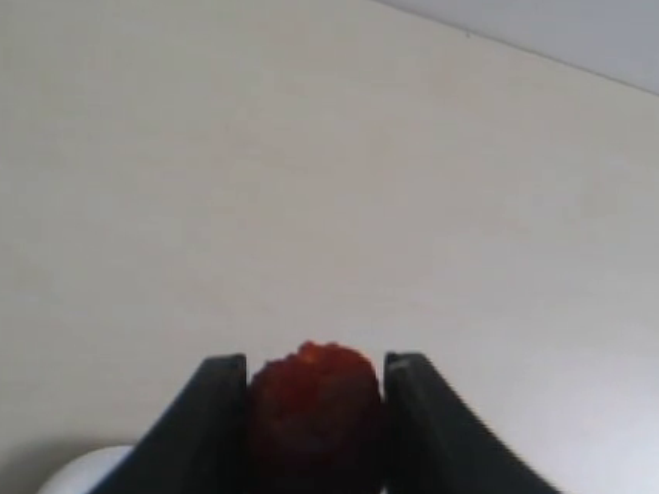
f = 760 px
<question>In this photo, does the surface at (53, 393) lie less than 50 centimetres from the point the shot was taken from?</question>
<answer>Yes.</answer>
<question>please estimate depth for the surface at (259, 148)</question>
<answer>About 31.9 centimetres.</answer>
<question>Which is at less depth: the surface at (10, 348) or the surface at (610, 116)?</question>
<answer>The surface at (10, 348) is nearer the lens.</answer>
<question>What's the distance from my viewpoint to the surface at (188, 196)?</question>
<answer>About 29.9 centimetres.</answer>
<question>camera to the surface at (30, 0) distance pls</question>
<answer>The camera is 27.9 centimetres from the surface at (30, 0).</answer>
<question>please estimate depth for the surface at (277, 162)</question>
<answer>Maybe 32.2 centimetres.</answer>
